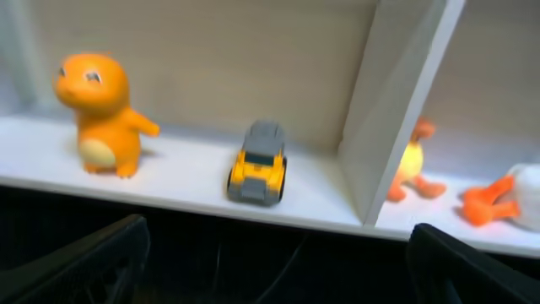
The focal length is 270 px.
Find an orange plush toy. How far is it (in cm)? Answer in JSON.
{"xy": [90, 85], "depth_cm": 26.0}
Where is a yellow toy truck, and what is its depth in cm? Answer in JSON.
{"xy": [256, 181], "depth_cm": 28.9}
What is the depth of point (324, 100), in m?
0.432
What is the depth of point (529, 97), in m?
0.381
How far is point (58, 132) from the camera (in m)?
0.408
